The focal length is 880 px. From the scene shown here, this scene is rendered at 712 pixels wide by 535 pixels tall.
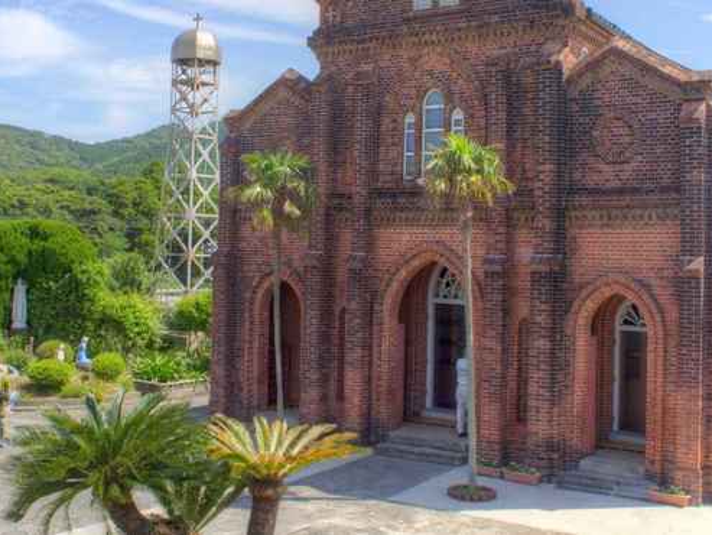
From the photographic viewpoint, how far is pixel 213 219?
49.8 m

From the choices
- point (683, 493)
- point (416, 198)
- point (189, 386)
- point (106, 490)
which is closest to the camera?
point (106, 490)

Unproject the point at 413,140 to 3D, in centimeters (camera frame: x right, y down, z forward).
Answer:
(119, -262, 1828)

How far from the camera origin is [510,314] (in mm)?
16780

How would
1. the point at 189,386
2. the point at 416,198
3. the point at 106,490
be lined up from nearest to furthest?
the point at 106,490 < the point at 416,198 < the point at 189,386

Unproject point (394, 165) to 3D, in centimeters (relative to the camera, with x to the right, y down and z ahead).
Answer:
(81, -213, 1845)

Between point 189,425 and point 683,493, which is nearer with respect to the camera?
point 189,425

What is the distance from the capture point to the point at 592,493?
15397 mm

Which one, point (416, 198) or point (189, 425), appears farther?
point (416, 198)

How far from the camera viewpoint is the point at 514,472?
1617cm

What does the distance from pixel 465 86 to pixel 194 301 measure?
1650 centimetres

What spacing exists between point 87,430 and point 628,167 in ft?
35.9

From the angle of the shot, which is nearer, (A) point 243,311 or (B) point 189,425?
(B) point 189,425

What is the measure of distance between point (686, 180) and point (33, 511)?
39.0 feet

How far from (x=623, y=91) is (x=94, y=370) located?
1613 cm

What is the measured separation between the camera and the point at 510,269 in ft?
55.1

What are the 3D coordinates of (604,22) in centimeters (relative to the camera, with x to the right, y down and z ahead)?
(496, -489, 1785)

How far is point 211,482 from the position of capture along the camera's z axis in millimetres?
8994

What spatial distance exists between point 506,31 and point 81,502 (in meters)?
11.5

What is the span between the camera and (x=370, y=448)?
18.2m

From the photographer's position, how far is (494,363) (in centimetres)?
1668

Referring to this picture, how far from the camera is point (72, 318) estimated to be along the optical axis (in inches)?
1127

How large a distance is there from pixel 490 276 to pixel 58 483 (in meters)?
10.0
